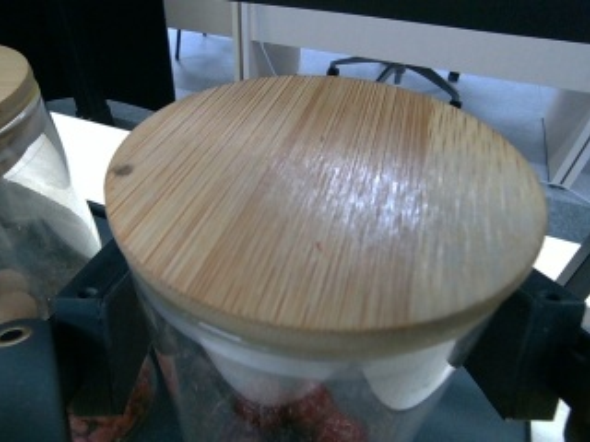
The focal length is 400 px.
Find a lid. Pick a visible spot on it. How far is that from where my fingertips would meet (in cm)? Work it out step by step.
Where the fingertips would meet: pixel (289, 244), depth ≈ 11.2 cm
Lid: pixel (327, 207), depth ≈ 5.8 cm
Forward = object depth - fingertip depth = 5.8 - 11.2 = -5.4 cm
Right of the fingertips ≈ 0.1 cm
Down from the fingertips ≈ -0.9 cm
Total distance = √(forward² + right² + down²) = √((-5.4)² + 0.1² + (-0.9)²) = 5.5 cm
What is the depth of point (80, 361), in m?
0.071
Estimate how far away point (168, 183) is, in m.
0.062
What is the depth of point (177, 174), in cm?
6.4
